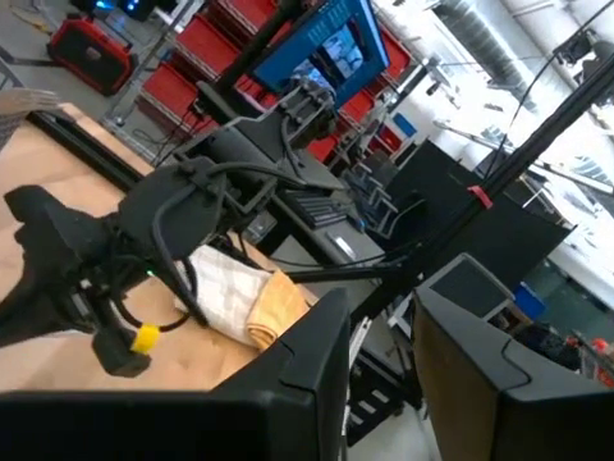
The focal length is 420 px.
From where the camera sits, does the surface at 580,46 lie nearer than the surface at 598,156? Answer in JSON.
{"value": true}
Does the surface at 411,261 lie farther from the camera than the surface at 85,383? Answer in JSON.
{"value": true}
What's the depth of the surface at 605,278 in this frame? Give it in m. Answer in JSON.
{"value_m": 4.78}
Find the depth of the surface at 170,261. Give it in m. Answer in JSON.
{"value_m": 0.30}
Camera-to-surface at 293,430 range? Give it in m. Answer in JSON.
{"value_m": 0.05}
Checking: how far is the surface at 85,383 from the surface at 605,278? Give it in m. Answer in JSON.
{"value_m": 5.85}
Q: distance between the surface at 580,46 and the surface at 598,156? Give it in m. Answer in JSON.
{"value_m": 1.49}
